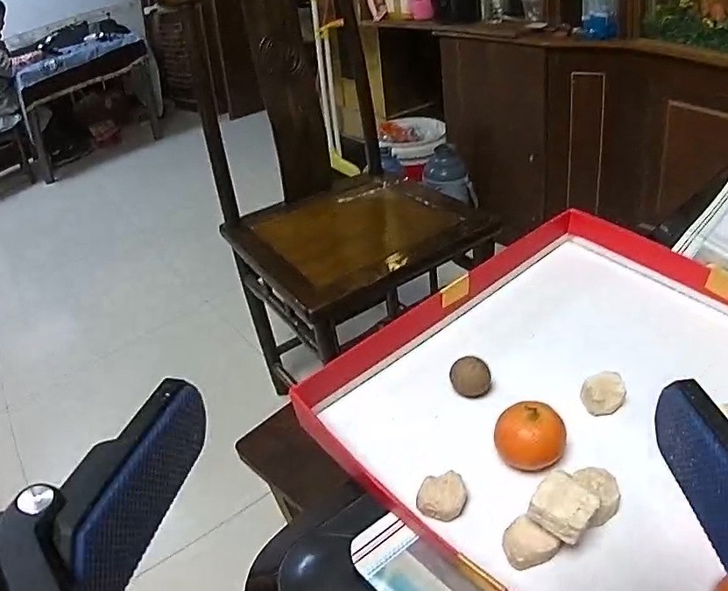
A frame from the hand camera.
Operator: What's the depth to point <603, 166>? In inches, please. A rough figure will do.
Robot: 57 in.
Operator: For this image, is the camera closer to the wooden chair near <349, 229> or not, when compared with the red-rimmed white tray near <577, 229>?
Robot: No.
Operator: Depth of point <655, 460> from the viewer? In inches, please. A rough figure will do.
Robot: 9 in.
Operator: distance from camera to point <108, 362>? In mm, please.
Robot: 1568 mm.
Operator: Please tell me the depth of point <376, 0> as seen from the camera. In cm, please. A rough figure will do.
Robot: 177 cm.
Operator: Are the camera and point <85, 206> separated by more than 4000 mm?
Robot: No.
